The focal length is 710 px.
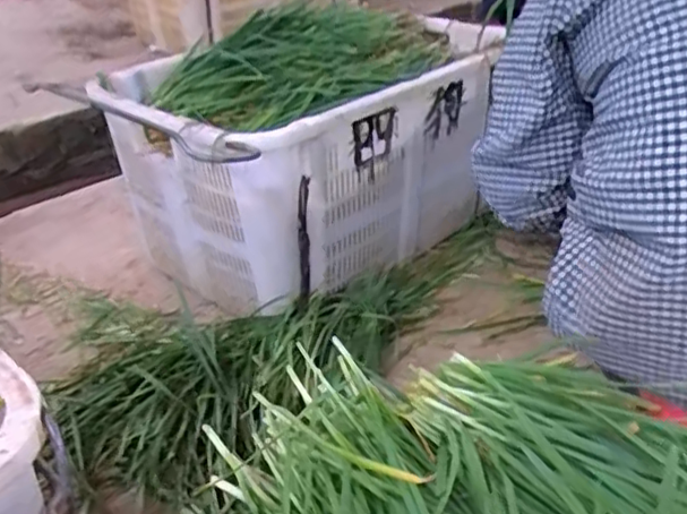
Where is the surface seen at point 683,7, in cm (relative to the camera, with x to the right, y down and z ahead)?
(29.0, -21.3, 60.4)

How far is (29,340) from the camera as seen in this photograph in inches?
42.70

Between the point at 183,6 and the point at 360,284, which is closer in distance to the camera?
the point at 360,284

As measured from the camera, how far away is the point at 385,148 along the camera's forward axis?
108.1 cm

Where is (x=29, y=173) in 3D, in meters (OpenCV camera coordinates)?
(-0.696, -0.185, 1.569)

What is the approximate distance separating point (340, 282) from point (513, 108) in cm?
41.7

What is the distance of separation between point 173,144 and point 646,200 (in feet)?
2.060

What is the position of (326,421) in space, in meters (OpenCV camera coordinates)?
(-0.012, 0.118, 0.508)

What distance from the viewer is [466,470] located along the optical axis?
19.23 inches

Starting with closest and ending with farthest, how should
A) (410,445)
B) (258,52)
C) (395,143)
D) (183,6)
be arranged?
(410,445)
(395,143)
(258,52)
(183,6)

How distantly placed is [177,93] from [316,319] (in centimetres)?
44.5

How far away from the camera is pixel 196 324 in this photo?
1.088 meters

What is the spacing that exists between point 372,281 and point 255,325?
21.3 centimetres

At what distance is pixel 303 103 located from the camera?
43.77 inches

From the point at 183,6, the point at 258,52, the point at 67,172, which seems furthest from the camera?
the point at 183,6

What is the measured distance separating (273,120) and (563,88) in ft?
1.551

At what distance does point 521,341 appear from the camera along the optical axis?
1111mm

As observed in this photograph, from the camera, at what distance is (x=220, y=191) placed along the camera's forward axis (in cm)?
96.7

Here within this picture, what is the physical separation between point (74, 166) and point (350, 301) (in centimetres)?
94.2

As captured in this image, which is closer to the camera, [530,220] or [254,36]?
[530,220]

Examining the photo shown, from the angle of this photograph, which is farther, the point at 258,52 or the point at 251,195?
the point at 258,52

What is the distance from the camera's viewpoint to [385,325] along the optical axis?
41.24 inches

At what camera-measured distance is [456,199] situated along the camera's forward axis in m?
1.268
